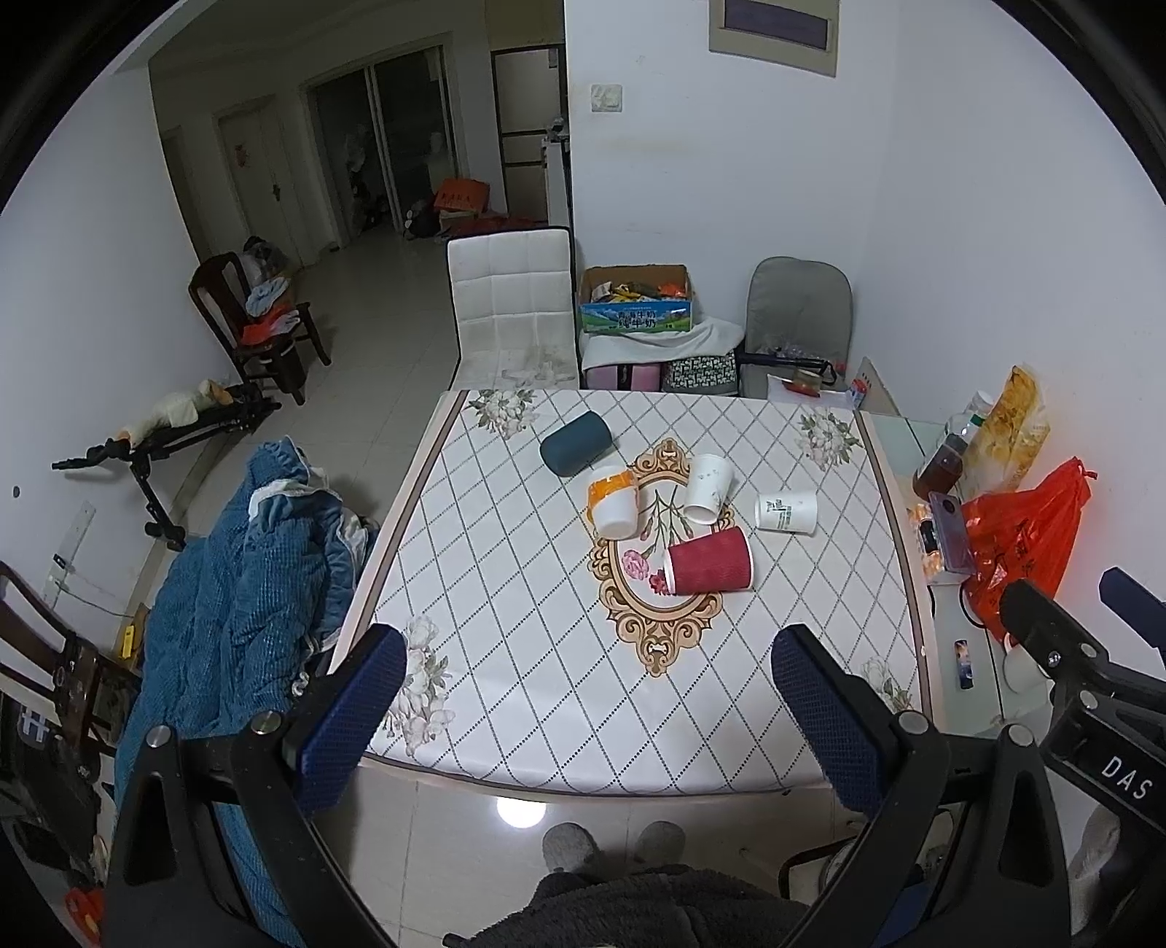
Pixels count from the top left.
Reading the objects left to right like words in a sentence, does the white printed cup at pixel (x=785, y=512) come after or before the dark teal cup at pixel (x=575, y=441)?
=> after
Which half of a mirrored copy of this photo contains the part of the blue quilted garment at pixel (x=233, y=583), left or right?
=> right
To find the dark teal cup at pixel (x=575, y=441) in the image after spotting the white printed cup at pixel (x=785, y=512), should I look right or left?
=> left
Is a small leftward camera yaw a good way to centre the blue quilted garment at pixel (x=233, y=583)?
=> yes
